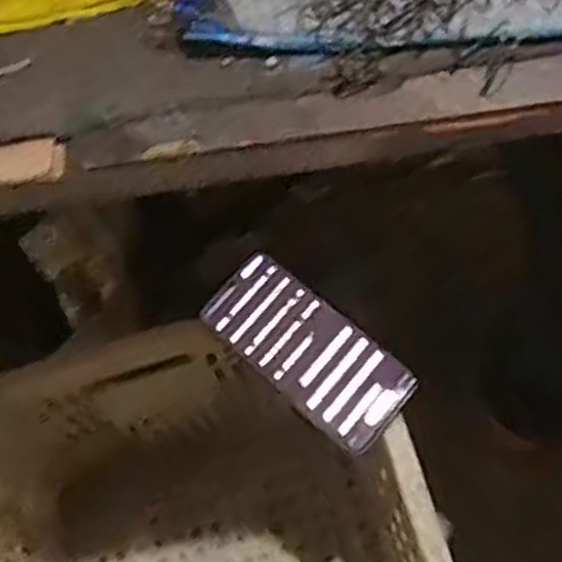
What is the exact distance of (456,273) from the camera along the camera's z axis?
32.65 inches

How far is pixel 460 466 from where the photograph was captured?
2.749 feet

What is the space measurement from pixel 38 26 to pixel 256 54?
111 millimetres

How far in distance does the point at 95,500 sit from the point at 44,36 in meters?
0.567

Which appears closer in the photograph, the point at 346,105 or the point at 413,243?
the point at 346,105

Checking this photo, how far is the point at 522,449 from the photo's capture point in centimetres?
79.8

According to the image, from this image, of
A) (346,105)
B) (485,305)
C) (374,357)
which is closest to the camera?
(346,105)

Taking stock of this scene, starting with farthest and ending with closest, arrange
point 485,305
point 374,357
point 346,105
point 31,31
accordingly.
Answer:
point 485,305
point 374,357
point 31,31
point 346,105

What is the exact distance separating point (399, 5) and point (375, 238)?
0.498m

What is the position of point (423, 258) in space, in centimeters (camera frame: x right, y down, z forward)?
(15.0, -2.3, 83.8)

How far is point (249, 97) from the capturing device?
357 millimetres

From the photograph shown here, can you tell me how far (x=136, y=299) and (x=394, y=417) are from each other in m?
0.371

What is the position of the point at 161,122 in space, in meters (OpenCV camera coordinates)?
(-0.053, -0.071, 0.357)

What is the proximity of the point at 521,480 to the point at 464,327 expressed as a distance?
0.161m

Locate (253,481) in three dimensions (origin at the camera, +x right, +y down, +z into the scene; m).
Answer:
(-0.028, 0.209, 0.852)

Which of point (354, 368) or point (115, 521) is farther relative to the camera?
point (115, 521)

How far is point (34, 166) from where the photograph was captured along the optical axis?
1.152 feet

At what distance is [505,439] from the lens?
805 mm

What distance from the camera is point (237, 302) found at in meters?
0.600

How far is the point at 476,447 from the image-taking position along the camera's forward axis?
2.717ft

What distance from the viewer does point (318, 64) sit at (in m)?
0.354

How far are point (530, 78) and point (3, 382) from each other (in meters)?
0.598

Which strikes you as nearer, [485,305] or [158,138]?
[158,138]
